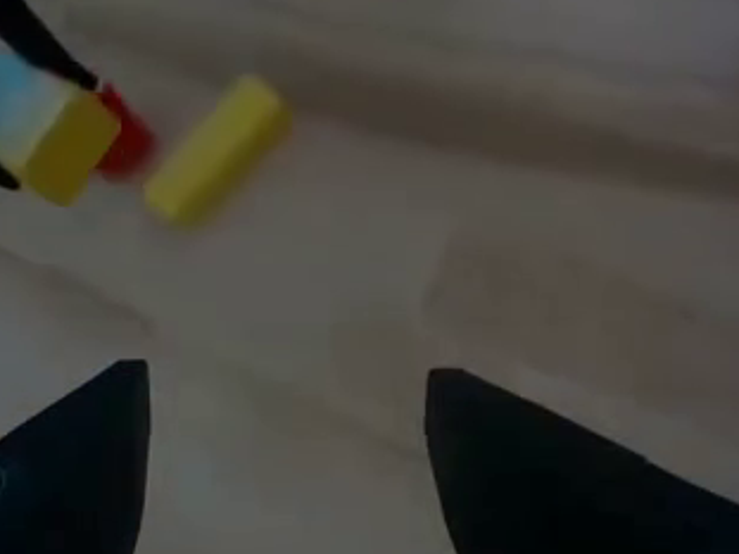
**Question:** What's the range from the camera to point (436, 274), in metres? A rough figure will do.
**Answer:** Depth: 0.31 m.

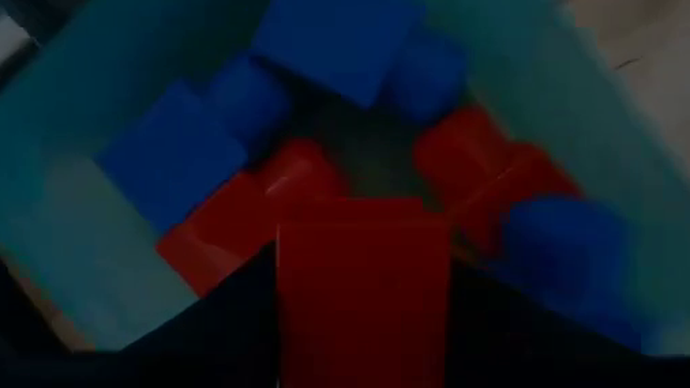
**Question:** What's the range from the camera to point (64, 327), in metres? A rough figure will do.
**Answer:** Depth: 0.18 m.

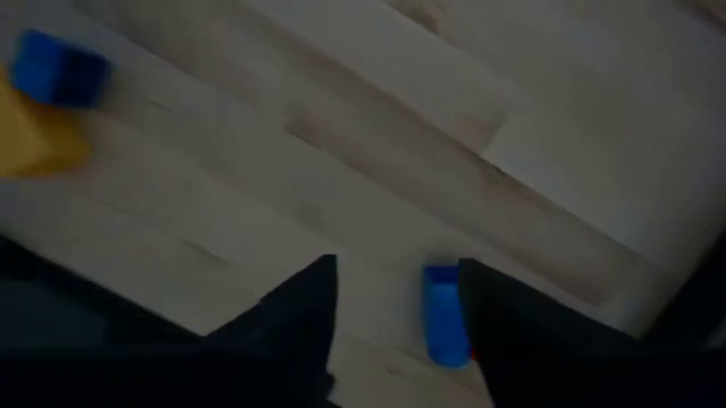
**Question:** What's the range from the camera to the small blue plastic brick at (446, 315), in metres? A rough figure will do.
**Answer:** Depth: 0.21 m.

